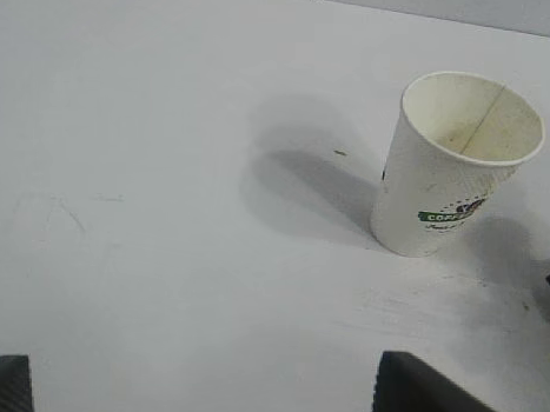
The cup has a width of 0.076 metres.
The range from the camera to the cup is 0.427 metres.
